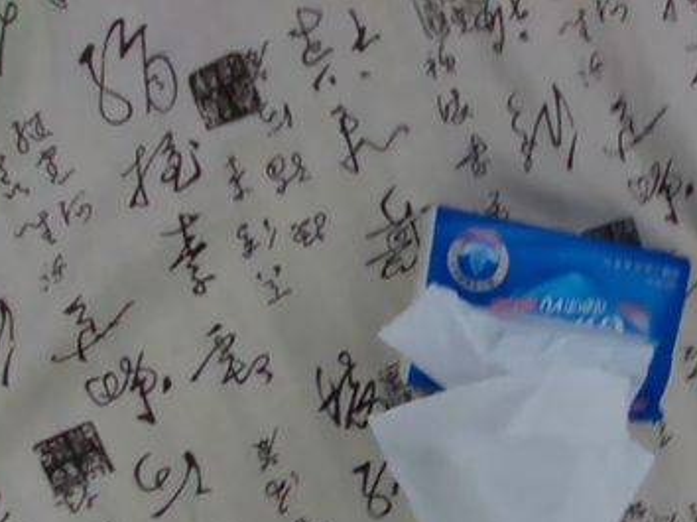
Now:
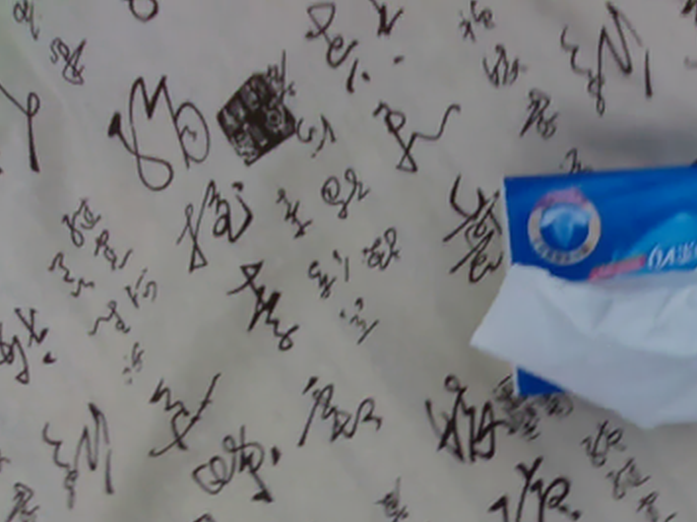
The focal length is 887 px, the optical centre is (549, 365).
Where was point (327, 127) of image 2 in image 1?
[288, 113]
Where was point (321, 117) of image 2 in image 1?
[285, 104]
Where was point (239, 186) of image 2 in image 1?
[195, 144]
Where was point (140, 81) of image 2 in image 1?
[121, 22]
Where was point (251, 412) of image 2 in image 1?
[153, 342]
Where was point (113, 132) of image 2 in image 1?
[83, 61]
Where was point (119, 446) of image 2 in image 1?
[21, 344]
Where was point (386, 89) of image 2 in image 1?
[348, 96]
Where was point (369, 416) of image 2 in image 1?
[262, 369]
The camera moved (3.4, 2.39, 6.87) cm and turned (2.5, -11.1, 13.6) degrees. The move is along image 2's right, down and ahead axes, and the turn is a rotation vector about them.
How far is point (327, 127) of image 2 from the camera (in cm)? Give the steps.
Match in image 1: (288, 113)
Lens distortion: small
Corrected for the turn = (288, 113) rotated by (-2.5, 11.1, -13.6) degrees = (423, 209)
Disparity in x = 423 - 327 = 96 px
Pixels from centre = 423 - 549 = -126 px
Depth = (focal length · move right - pixels from centre · move ahead) / disparity = (887 · 3.4 - (-126) · 6.87) / 96 = (3015.8 - (-865.62)) / 96 = 3881.42 / 96 = 40.4 cm
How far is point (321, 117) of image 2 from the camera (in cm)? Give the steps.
Match in image 1: (285, 104)
Lens distortion: small
Corrected for the turn = (285, 104) rotated by (-2.5, 11.1, -13.6) degrees = (418, 201)
Disparity in x = 418 - 321 = 97 px
Pixels from centre = 418 - 549 = -131 px
Depth = (focal length · move right - pixels from centre · move ahead) / disparity = (887 · 3.4 - (-131) · 6.87) / 97 = (3015.8 - (-899.97)) / 97 = 3915.77 / 97 = 40.4 cm
